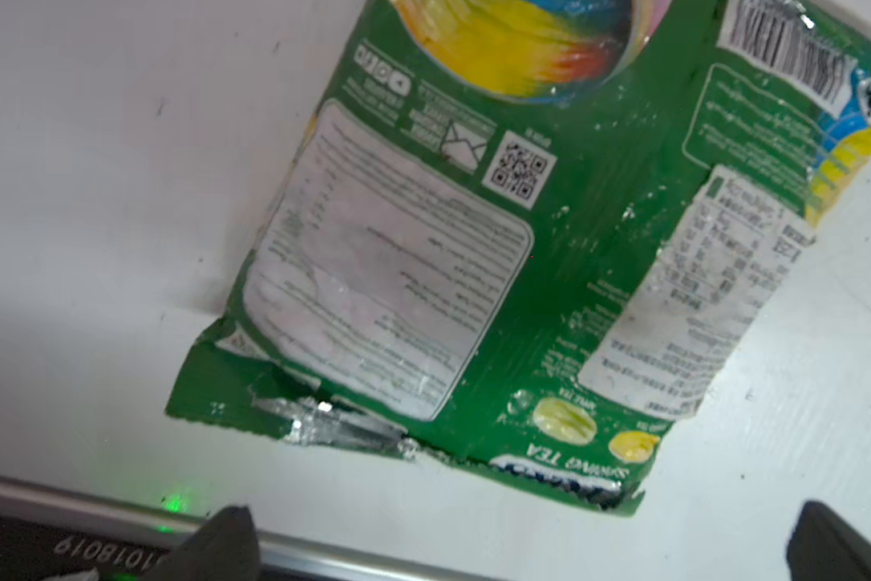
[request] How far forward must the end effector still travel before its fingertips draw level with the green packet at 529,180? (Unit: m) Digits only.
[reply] 0.046
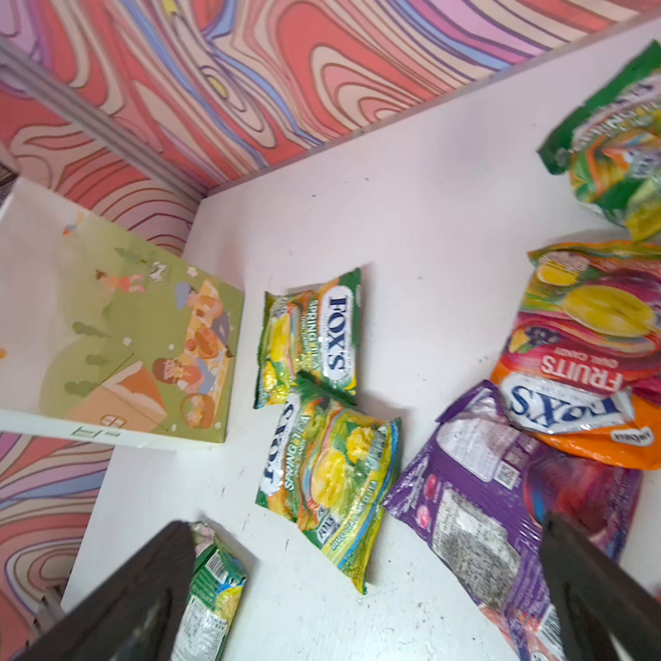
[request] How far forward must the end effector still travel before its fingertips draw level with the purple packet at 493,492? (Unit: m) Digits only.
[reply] 0.100
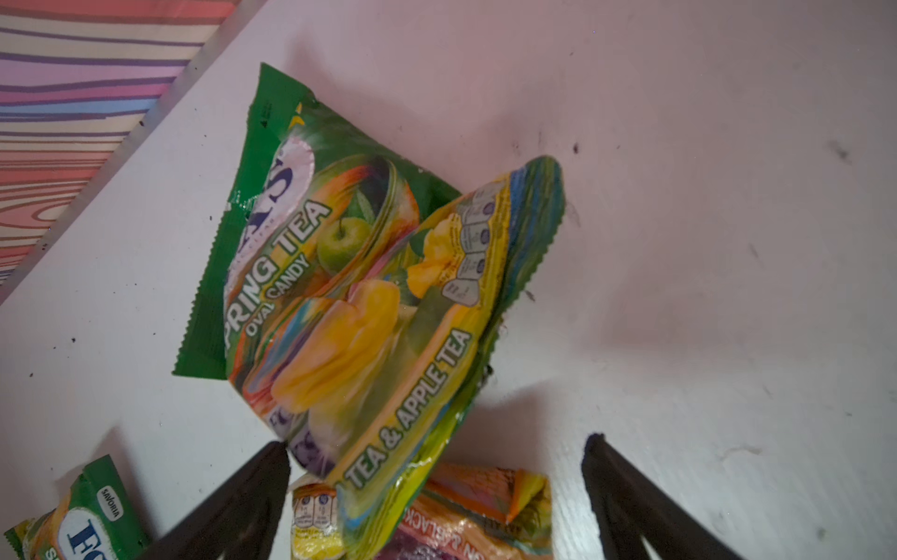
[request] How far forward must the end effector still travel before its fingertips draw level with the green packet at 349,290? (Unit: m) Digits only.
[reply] 0.038
